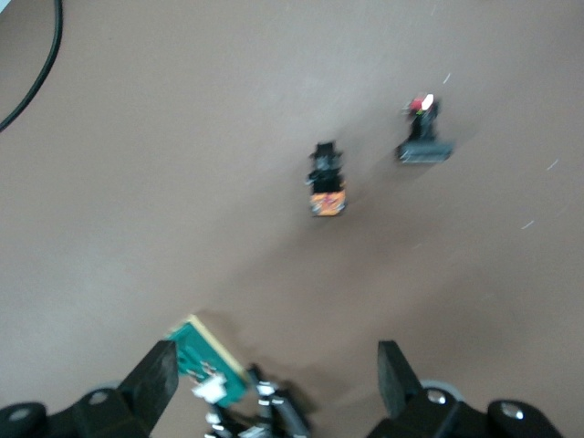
Question: Looking at this photo, what's the depth of the point at (516, 63) (cm)? Tell me briefly.
Answer: Looks like 35.2 cm.

Question: For the point at (464, 275) and the point at (59, 308), whose distance to the camera is larger? Answer in a sentence.
Answer: The point at (59, 308) is more distant.

Question: What's the camera's distance to the point at (344, 370) (cm)? Tell me briefly.
Answer: Depth: 45.9 cm.

Question: Depth reading at the point at (313, 124) (cm)? Tell me briefly.
Answer: Looks like 38.6 cm.

Question: Tell me the distance between the camera and the switch located at (205, 370). [cm] Answer in a sentence.
Answer: I'd estimate 43.4 cm.

Question: Give the depth of the point at (187, 102) relative to the camera. [cm] Answer in a sentence.
Answer: The point at (187, 102) sits about 39.4 cm away.

Question: What depth does the camera see the point at (443, 411) at (cm)? Tell me briefly.
Answer: Roughly 9.7 cm from the viewpoint.

Question: What is the distance between the point at (59, 308) and the switch located at (205, 370), measured point to point (cm)? Tell me briefly.
Answer: 22.3 cm

